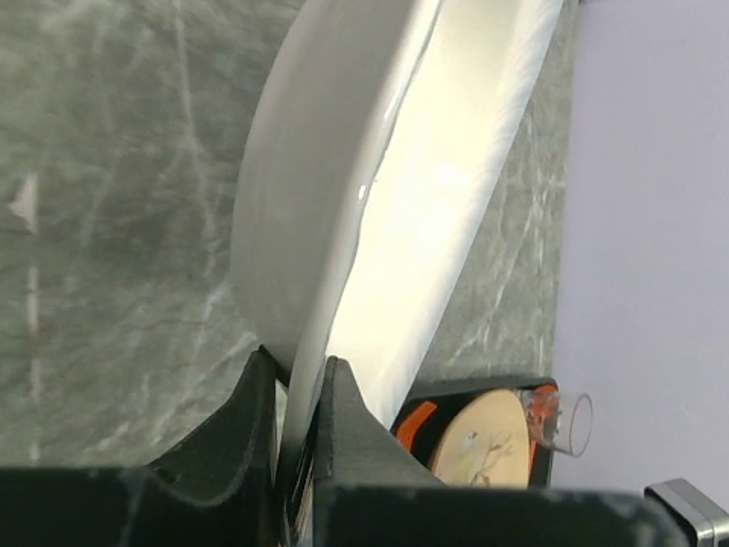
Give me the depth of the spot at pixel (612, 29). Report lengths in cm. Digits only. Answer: 71.5
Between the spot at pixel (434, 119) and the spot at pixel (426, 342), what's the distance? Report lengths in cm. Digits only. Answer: 8.8
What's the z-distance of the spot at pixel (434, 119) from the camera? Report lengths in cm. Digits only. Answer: 22.3
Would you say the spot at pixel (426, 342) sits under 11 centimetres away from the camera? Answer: No
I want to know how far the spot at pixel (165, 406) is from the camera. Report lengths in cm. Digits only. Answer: 29.8
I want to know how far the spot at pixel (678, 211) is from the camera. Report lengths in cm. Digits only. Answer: 68.0
